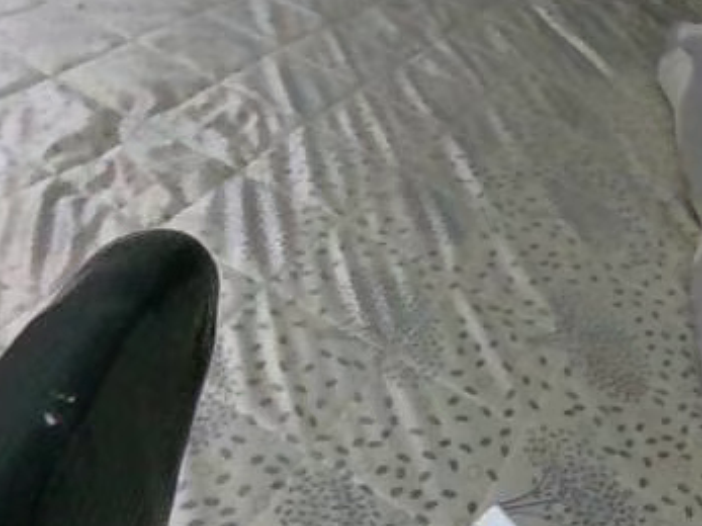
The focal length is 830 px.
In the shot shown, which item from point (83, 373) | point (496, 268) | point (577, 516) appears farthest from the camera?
point (496, 268)

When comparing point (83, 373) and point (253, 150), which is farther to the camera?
point (253, 150)

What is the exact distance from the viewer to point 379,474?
1.570 ft

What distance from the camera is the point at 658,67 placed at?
91.5cm

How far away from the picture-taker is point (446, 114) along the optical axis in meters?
0.785

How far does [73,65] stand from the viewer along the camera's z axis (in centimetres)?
72.1

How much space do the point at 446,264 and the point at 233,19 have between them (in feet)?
1.235

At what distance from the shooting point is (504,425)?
520mm

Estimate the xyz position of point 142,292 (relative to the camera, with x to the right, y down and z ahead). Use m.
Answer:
(-0.020, 0.003, 0.083)

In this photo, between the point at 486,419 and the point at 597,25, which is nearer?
the point at 486,419

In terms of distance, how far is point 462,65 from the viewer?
0.865 m

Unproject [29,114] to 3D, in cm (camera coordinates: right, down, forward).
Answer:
(-24.9, -11.7, 66.1)

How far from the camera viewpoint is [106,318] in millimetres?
78

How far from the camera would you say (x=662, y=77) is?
90.4 centimetres

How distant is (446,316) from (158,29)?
0.415m

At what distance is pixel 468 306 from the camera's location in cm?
59.3

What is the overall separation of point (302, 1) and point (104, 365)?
0.870m

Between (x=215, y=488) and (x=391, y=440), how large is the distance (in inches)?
4.20

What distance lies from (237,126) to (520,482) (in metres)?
0.380

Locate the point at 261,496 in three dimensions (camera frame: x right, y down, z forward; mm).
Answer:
(-47, 126, 456)

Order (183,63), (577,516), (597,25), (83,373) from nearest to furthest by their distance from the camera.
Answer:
(83,373) < (577,516) < (183,63) < (597,25)

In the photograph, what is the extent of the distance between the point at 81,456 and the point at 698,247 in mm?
699

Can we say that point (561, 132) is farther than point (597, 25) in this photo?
No
